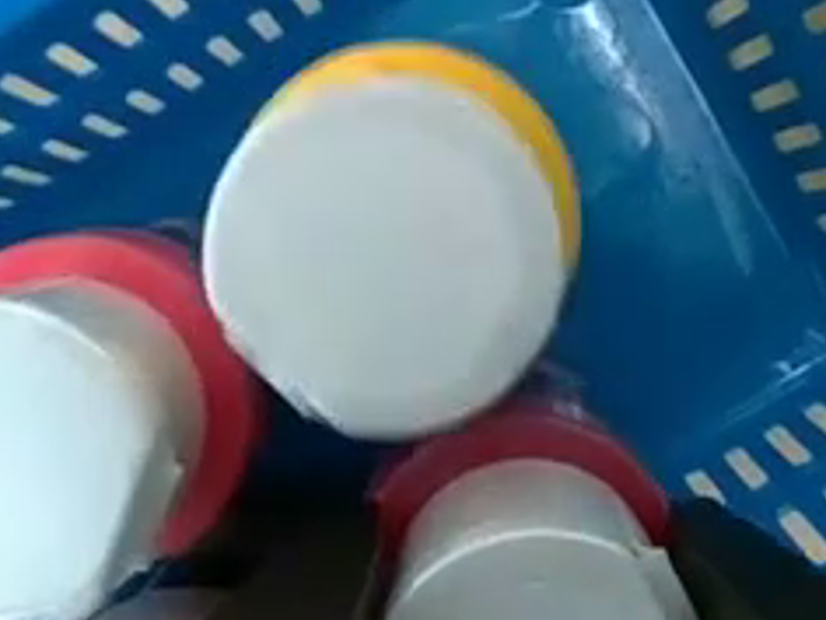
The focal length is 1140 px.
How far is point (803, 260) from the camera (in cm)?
18.0
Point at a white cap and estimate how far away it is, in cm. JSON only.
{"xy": [386, 267], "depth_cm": 8.3}
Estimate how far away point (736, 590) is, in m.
0.084
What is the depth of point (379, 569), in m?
0.095
